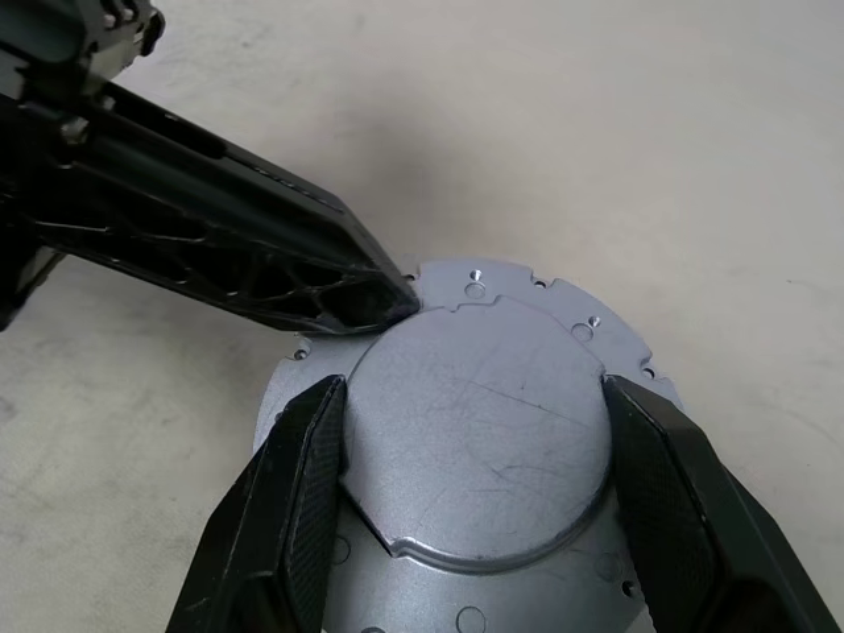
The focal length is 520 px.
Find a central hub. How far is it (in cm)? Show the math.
Location: (479, 425)
Opposite edges: (470, 570), (486, 304)
Span in pixels = sqrt((486 - 470)^2 + (570 - 304)^2) = 266 px
Real span ≈ 5.2 cm
Distance from the camera = focal length * real span / span in pixels = 520 * 5.2 / 266 = 10.2 cm
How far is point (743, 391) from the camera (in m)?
0.133
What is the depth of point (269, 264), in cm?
9.1
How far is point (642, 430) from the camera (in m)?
0.085
